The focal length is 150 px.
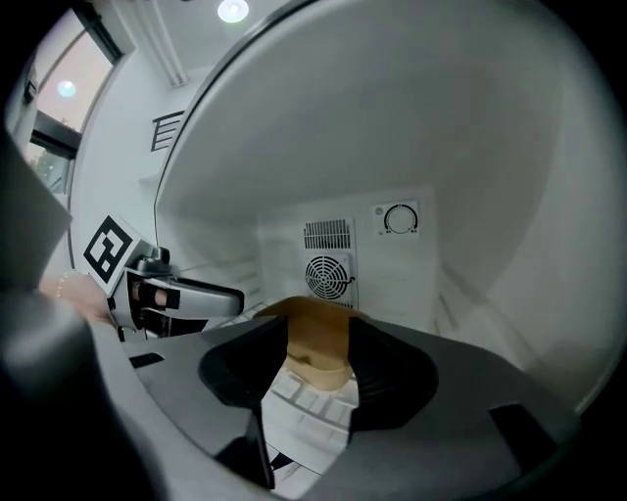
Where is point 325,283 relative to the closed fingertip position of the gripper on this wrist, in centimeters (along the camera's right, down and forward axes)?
(2.4, 1.1, 14.3)

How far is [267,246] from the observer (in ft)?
1.079

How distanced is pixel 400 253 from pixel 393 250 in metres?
0.011

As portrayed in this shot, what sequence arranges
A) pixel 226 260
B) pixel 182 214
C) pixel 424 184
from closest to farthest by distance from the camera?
pixel 424 184
pixel 182 214
pixel 226 260

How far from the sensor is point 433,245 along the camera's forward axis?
16.6 centimetres

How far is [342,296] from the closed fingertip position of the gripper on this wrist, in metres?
0.151

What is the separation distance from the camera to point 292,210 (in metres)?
0.279

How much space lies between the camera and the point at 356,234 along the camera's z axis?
225mm

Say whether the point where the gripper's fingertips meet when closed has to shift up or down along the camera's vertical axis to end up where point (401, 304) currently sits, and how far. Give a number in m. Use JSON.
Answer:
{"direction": "down", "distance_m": 0.037}

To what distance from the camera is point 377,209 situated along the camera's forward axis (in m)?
0.202

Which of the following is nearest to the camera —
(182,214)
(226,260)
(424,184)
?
(424,184)

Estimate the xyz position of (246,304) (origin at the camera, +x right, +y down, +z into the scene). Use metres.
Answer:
(-0.157, 0.133, 0.303)

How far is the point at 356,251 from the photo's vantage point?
9.05 inches

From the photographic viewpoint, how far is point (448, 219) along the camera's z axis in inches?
5.01

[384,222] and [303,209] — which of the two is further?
[303,209]

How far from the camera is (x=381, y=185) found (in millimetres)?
186

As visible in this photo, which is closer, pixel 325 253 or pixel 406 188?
pixel 406 188

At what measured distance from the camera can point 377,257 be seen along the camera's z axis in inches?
8.36

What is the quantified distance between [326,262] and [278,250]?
0.122m

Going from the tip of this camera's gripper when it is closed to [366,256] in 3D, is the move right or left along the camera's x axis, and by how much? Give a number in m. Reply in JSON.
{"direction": "right", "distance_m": 0.086}

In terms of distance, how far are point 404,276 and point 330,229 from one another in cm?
13.6

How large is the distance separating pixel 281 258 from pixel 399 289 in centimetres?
23.1

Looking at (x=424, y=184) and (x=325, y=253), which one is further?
(x=325, y=253)

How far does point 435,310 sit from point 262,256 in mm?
350

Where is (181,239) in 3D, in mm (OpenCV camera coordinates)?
(-224, -11, 197)

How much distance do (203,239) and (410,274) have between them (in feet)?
1.134

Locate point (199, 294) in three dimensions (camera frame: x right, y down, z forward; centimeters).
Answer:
(-10.9, 4.5, 11.4)
